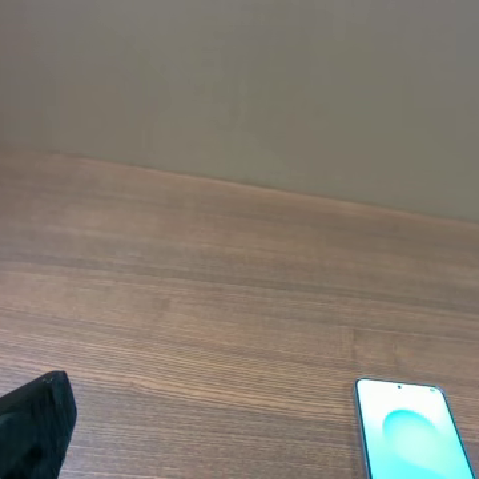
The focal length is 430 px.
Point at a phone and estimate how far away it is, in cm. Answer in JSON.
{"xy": [414, 450], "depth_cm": 27.8}
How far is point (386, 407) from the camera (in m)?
0.305
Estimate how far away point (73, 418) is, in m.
0.096
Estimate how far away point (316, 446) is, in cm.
27.7
